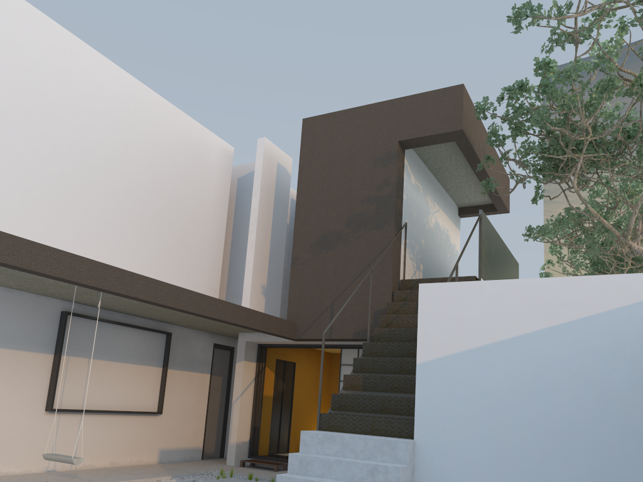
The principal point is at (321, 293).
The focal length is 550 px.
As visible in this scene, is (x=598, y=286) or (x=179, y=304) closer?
(x=598, y=286)

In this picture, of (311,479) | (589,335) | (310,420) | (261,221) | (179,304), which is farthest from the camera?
(310,420)

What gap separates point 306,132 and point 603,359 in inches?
248

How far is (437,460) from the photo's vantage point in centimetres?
507

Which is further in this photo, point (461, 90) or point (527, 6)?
point (461, 90)

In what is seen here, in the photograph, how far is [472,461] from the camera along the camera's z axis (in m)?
4.92

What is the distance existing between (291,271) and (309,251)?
0.43 metres

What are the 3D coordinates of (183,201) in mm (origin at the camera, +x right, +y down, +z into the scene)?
(-2334, -1562, 9386)

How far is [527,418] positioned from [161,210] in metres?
6.47

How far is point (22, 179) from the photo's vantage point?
6.87 meters

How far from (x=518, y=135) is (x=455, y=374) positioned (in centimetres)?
361

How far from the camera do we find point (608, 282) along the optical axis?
4699 mm

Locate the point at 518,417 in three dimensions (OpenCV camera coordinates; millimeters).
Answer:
(1712, 1076, 4820)

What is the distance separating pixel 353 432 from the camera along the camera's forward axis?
571cm

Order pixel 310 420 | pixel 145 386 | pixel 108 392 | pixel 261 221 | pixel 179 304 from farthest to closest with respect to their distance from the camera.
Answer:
pixel 310 420, pixel 261 221, pixel 145 386, pixel 108 392, pixel 179 304

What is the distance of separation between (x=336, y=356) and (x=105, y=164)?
6.25 metres

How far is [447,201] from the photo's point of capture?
1072cm

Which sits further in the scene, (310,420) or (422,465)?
(310,420)

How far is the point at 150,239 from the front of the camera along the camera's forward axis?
342 inches

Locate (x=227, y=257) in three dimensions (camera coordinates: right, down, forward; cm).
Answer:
(-187, -73, 1106)

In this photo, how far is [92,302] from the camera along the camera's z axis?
7.34 m

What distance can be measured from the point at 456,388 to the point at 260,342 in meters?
4.99

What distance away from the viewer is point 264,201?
1007 cm
